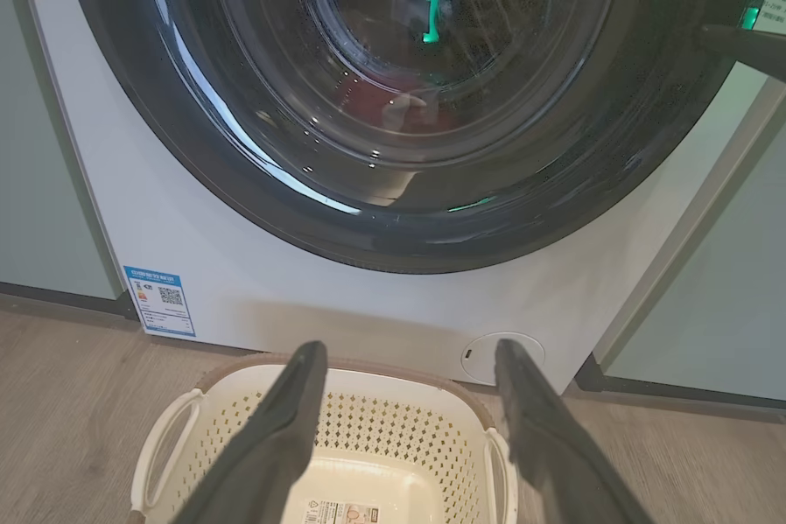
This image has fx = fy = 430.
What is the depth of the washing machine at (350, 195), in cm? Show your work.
Physical size ≈ 58.4 cm
Opposite edges: (91, 195), (669, 195)
Apparent size = 669 − 91 = 578 px
Depth = focal length × physical size / apparent size = 430 × 58.4 / 578 = 43.4 cm
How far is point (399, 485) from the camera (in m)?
0.515
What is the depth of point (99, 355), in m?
0.603
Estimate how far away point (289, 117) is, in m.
0.391
